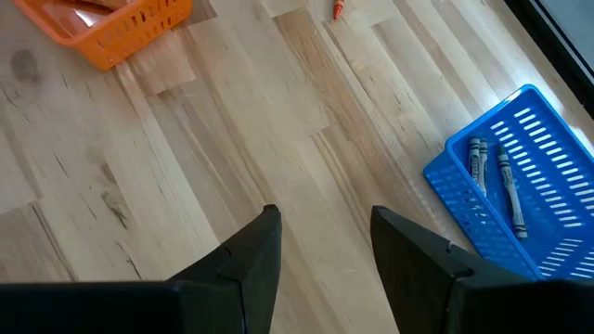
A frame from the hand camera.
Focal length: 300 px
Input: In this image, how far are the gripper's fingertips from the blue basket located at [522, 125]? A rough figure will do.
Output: 25 cm.
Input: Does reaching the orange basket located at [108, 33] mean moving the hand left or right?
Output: Left.
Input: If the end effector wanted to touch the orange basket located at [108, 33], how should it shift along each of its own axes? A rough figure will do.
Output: Left 14 cm / up 7 cm / forward 12 cm.
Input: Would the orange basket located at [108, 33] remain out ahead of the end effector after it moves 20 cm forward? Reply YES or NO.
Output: NO.
